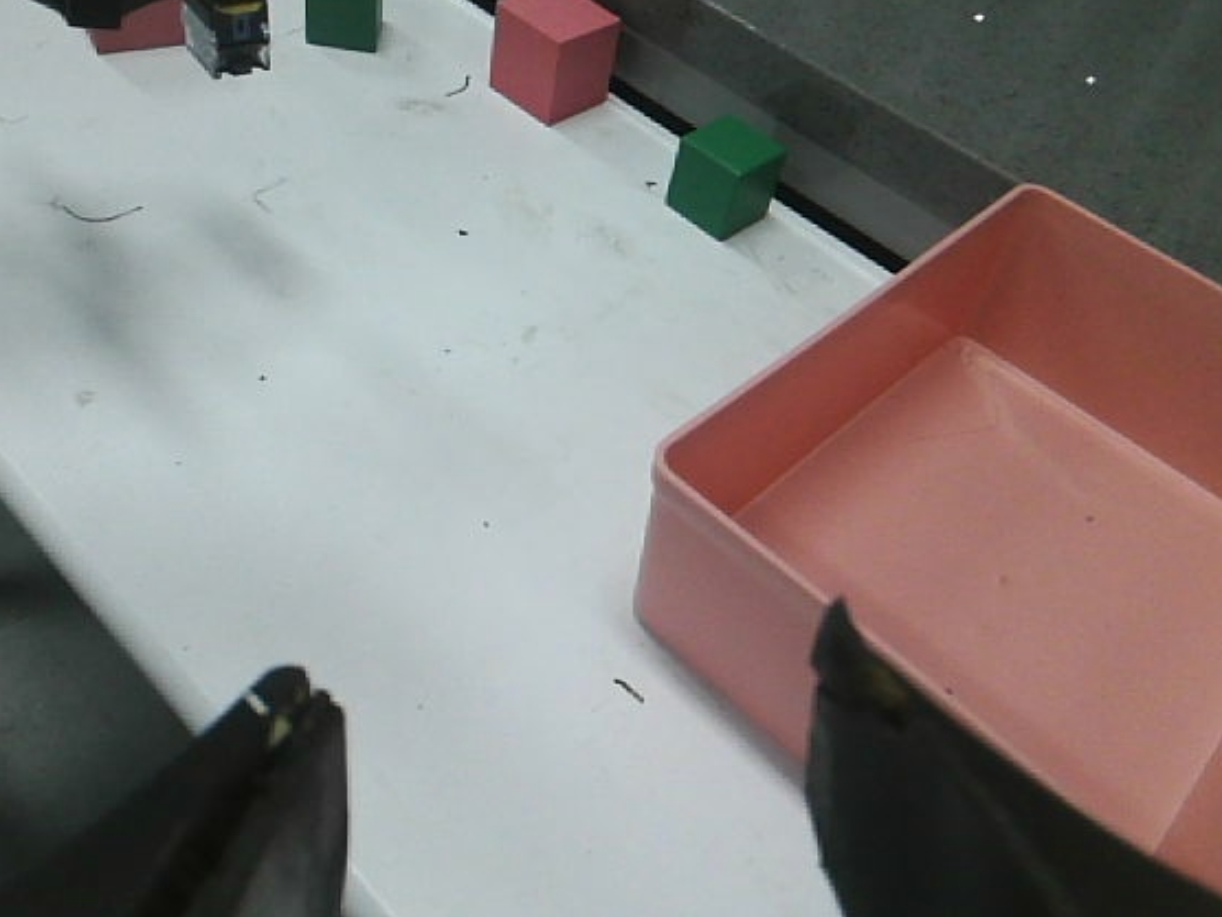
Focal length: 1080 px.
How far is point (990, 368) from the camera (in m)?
0.618
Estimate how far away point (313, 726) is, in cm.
10.3
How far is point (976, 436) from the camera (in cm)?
57.8
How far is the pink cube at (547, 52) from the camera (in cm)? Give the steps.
Real size ≈ 8.1 cm
Endpoints: (493, 47), (613, 60)
Size in pixels = sqrt((613 - 493)^2 + (60 - 47)^2) = 121 px
Depth = focal length * real size / size in pixels = 1080 * 8.1 / 121 = 72.3 cm
